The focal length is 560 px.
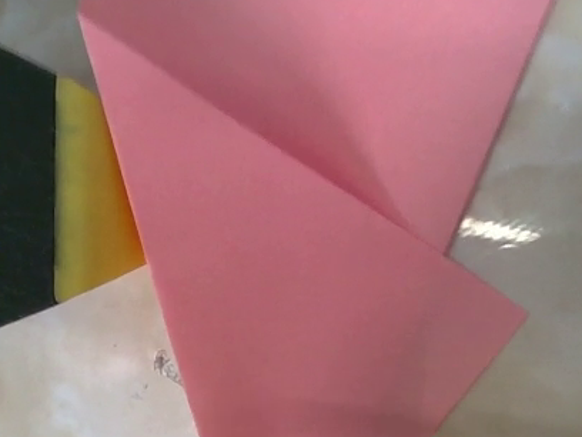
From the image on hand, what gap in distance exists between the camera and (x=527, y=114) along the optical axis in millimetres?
101

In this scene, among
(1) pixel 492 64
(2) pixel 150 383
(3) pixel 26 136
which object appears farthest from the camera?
(2) pixel 150 383

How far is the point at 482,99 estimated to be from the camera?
105 mm

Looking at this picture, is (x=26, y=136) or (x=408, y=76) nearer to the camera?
(x=26, y=136)

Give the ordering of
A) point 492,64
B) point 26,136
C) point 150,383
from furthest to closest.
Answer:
point 150,383 > point 492,64 > point 26,136

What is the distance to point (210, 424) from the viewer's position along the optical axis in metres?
0.122

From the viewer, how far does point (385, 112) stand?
0.112 meters

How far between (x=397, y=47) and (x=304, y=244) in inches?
1.68

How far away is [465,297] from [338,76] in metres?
0.051

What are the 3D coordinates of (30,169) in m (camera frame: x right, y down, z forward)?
(-0.038, -0.007, 0.083)

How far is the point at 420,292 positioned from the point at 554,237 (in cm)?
2.6

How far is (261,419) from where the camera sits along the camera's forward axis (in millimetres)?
119

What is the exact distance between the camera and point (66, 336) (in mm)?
156

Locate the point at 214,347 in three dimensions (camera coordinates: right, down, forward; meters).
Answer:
(-0.016, 0.027, 0.117)

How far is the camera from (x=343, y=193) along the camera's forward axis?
112 mm

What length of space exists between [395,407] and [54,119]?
81 millimetres

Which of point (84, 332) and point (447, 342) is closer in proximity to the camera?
point (447, 342)

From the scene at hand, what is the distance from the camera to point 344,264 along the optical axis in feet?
0.368

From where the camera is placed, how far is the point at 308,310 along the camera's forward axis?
0.114 metres

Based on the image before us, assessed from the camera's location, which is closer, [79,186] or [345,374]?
[79,186]

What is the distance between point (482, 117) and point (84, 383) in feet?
0.400

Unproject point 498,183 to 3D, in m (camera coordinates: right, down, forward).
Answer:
(0.038, -0.006, 0.103)

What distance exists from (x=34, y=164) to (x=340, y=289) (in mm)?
60
